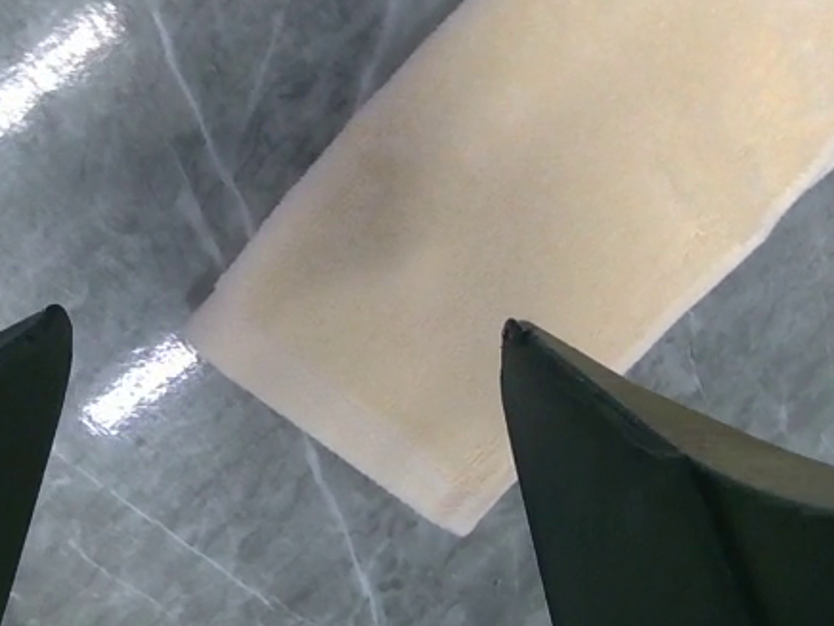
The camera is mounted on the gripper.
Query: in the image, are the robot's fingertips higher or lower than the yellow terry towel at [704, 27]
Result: lower
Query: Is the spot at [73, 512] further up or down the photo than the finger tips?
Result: down
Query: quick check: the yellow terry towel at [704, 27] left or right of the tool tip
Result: right
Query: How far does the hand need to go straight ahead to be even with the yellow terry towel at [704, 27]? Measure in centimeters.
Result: approximately 11.3 cm
